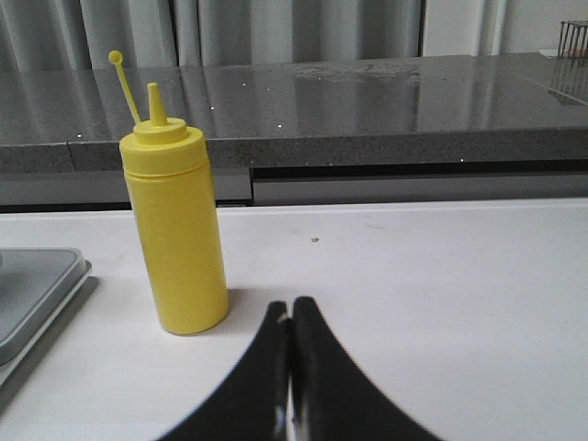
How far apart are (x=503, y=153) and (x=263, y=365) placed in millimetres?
545

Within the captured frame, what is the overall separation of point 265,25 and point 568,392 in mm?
1023

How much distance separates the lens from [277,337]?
91 mm

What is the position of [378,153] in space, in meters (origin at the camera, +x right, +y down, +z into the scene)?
(0.107, -0.069, 0.555)

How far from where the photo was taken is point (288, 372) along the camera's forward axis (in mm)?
82

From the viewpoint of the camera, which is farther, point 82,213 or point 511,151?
point 82,213

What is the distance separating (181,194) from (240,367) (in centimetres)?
25.8

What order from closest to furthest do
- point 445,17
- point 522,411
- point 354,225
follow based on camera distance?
point 522,411 < point 354,225 < point 445,17

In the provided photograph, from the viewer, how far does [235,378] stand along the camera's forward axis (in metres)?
0.077

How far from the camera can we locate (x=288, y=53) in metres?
1.111

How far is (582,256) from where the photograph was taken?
0.461m

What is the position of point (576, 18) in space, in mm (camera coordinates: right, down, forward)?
(671, -449, 1069)

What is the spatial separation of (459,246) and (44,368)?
40.6 cm

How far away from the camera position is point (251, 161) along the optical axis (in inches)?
22.31

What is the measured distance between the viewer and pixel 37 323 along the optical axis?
0.363m

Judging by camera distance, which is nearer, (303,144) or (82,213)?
(303,144)

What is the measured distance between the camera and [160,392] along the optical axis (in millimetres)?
332

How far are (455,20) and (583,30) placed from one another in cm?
27.0

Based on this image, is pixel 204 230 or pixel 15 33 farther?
pixel 15 33

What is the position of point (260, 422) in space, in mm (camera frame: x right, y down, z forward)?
(-4, 30, 64)

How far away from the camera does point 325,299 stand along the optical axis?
0.420m

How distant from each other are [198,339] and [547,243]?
1.221 feet

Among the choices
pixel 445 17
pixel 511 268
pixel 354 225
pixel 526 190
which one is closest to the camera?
pixel 511 268
